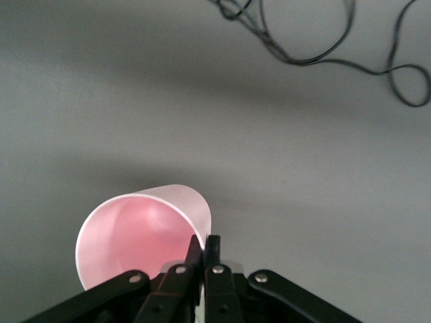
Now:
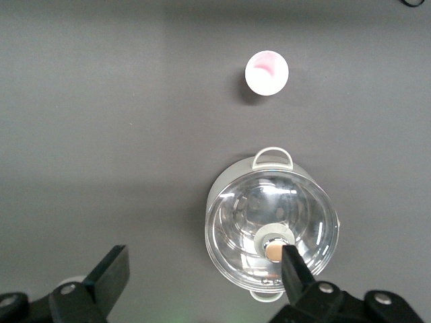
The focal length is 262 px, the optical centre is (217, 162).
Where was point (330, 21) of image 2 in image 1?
[298, 108]
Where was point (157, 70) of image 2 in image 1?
[44, 135]
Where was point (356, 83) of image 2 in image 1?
[325, 197]
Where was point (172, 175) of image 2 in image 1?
[48, 283]
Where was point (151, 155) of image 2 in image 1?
[20, 251]
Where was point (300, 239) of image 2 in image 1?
out of view
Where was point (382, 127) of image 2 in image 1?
[355, 261]
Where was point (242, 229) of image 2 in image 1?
out of view
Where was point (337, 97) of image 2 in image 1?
[296, 211]
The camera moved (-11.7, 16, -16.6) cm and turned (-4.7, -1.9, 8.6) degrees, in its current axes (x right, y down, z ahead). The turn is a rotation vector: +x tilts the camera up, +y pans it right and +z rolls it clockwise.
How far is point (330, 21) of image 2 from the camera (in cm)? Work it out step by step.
Match in image 1: (298, 108)
Lens distortion: small
With the camera's turn undone = (298, 108) rotated by (4.7, 1.9, -8.6) degrees = (299, 72)
Shift in y = 72 - 21 = 51 px
Pixels from centre = 72 - 162 = -90 px
Depth = (focal length * move down - pixels from centre * move ahead) / shift = (262 * 16 - (-90) * (-16.6)) / 51 = (4192 - 1494) / 51 = 2698 / 51 = 52.9 cm
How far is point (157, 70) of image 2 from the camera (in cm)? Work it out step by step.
Match in image 1: (44, 135)
Lens distortion: small
With the camera's turn undone = (44, 135) rotated by (4.7, 1.9, -8.6) degrees = (51, 139)
Shift in x = 51 - 157 = -106 px
Pixels from centre = 51 - 217 = -166 px
Depth = (focal length * move right - pixels from centre * move ahead) / shift = (262 * (-11.7) - (-166) * (-16.6)) / (-106) = (-3065.4 - 2755.6) / (-106) = -5821 / (-106) = 54.9 cm
